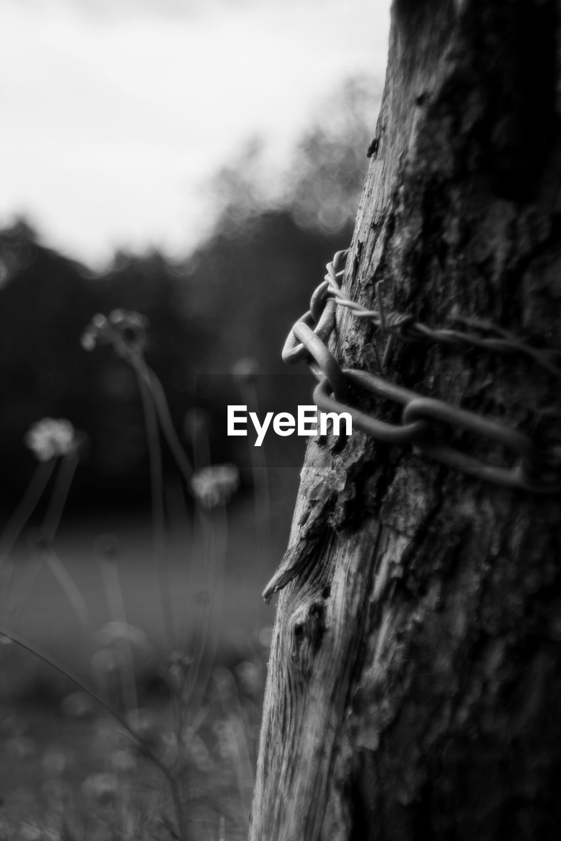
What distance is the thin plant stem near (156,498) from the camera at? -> 97.9cm
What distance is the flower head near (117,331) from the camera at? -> 94.1cm
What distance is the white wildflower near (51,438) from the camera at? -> 117.5cm
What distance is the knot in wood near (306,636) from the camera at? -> 60.7cm
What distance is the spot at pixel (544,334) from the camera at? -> 55.4cm
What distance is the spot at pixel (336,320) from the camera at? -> 61.8cm
